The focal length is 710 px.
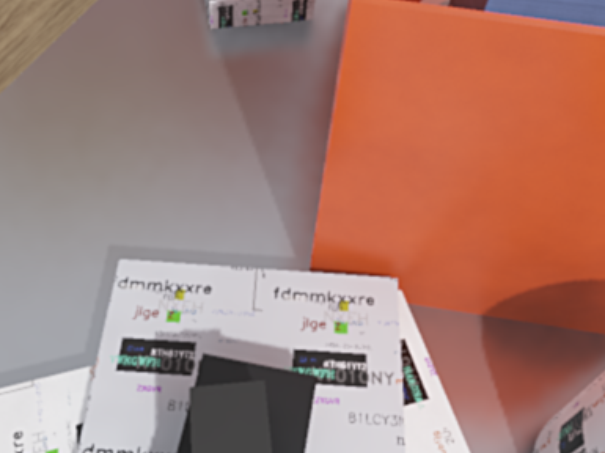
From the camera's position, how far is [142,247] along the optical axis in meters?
0.44

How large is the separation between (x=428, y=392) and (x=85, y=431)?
0.569ft

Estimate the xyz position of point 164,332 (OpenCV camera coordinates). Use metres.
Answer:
(-0.072, 0.055, 0.370)

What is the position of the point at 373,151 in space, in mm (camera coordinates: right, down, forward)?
(32, -34, 316)

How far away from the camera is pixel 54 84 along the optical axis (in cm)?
50.7

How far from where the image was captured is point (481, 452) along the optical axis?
388 mm

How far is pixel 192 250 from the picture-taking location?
17.36 inches

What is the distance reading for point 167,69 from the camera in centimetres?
52.2

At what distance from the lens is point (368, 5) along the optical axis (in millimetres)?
248

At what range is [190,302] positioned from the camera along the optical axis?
14.95 inches

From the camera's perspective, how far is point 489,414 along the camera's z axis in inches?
15.73

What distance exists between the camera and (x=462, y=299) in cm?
41.9

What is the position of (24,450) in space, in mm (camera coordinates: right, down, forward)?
(-135, 109, 348)
